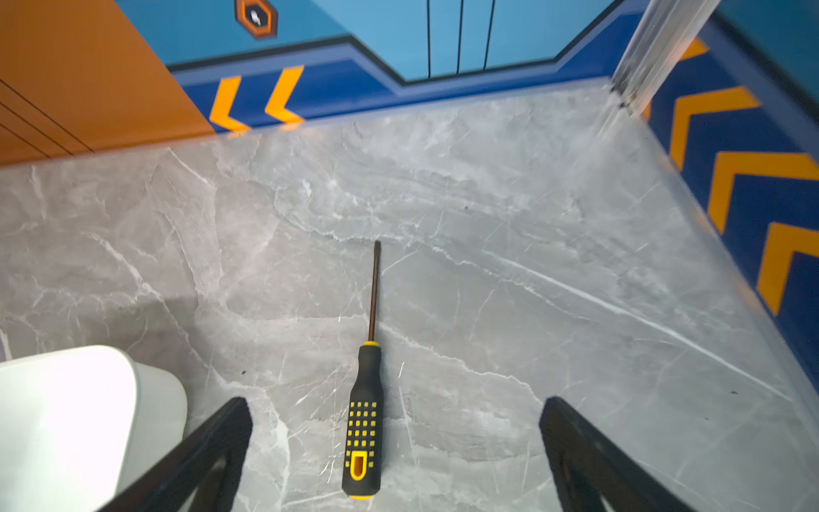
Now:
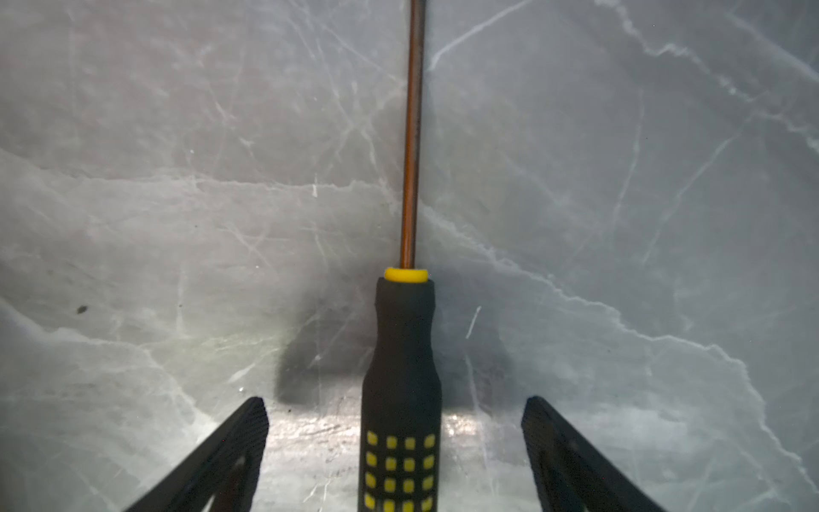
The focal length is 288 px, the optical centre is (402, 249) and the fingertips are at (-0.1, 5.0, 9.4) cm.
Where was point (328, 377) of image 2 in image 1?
[338, 400]
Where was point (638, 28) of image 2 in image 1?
[451, 257]
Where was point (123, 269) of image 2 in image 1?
[263, 354]
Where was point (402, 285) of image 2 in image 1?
[368, 346]
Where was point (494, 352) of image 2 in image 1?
[411, 384]
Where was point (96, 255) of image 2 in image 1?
[254, 349]
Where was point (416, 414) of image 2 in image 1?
[369, 395]
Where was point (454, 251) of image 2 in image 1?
[391, 339]
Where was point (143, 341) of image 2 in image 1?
[263, 385]
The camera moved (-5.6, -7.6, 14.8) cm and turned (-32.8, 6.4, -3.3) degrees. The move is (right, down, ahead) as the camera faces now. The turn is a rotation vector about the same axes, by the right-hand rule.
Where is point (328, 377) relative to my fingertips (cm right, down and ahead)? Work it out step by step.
In image 1: (338, 400)
Lens distortion: small
With the camera's turn undone = (338, 400) rotated by (32.8, -6.4, 3.3) degrees = (308, 220)
Shift in y = 220 - 377 = -157 px
Pixels from centre = 220 - 249 = -29 px
Depth = (focal length × move down - pixels from centre × move ahead) / shift = (288 × (-7.6) - (-29) × 14.8) / (-157) = (-2188.8 - (-429.2)) / (-157) = -1759.6 / (-157) = 11.2 cm
Right of the camera ≈ -2.9 cm
Down from the camera ≈ 4.7 cm
Offset = (right, down, depth) - fingertips = (-2.9, 4.7, 11.2) - (-0.1, 5.0, 9.4) = (-2.8, -0.3, 1.8) cm
Would the fingertips close on that exact spot? no
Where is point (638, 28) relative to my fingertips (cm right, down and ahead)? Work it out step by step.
In image 1: (451, 257)
Lens distortion: small
With the camera's turn undone = (451, 257) rotated by (32.8, -6.4, 3.3) degrees = (428, 78)
Shift in x = 428 - 638 = -210 px
Pixels from centre = 428 - 402 = 26 px
Depth = (focal length × move right - pixels from centre × move ahead) / shift = (288 × (-5.6) - 26 × 14.8) / (-210) = (-1612.8 - 384.8) / (-210) = -1997.6 / (-210) = 9.5 cm
Right of the camera ≈ 7.8 cm
Down from the camera ≈ -6.9 cm
Offset = (right, down, depth) - fingertips = (7.8, -6.9, 9.5) - (-0.1, 5.0, 9.4) = (7.9, -11.9, 0.1) cm
Would the fingertips close on that exact spot? no
